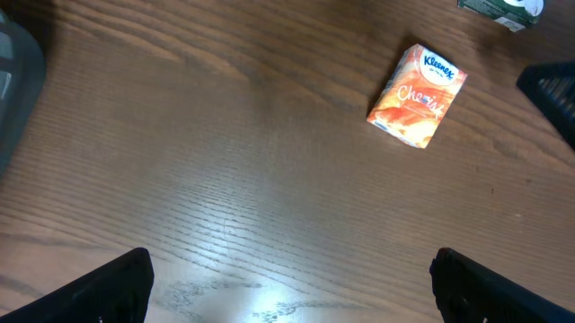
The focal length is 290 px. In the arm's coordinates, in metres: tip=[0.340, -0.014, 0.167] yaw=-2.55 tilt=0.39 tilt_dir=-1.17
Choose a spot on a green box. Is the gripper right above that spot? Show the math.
Green box: pixel (516, 13)
Going straight down, the gripper lands at: (272, 185)
Error right in the picture ≈ 0.207 m
Error up in the picture ≈ 0.154 m
Picture right, in the arm's axes = (cos(yaw), sin(yaw)) = (cos(-2.55), sin(-2.55)) = (-0.830, -0.558)
Picture up, in the arm's axes = (-sin(yaw), cos(yaw)) = (0.558, -0.830)
Move = error right · picture right + error up · picture up = 0.207 · (-0.830, -0.558) + 0.154 · (0.558, -0.830) = (-0.086, -0.243) m
Goal = tip + move = (0.340, -0.014) + (-0.086, -0.243) = (0.254, -0.257) m
Length of the move = √((-0.086)² + (-0.243)²) = 0.258 m
Lined up (within 0.02 m)? 0.258 ≥ 0.02, so no
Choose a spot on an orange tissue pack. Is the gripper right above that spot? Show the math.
Orange tissue pack: pixel (426, 82)
Going straight down, the gripper lands at: (272, 185)
Error right in the picture ≈ 0.125 m
Error up in the picture ≈ 0.092 m
Picture right, in the arm's axes = (cos(yaw), sin(yaw)) = (cos(-2.55), sin(-2.55)) = (-0.830, -0.558)
Picture up, in the arm's axes = (-sin(yaw), cos(yaw)) = (0.558, -0.830)
Move = error right · picture right + error up · picture up = 0.125 · (-0.830, -0.558) + 0.092 · (0.558, -0.830) = (-0.052, -0.146) m
Goal = tip + move = (0.340, -0.014) + (-0.052, -0.146) = (0.288, -0.160) m
Length of the move = √((-0.052)² + (-0.146)²) = 0.155 m
Lined up (within 0.02 m)? 0.155 ≥ 0.02, so no
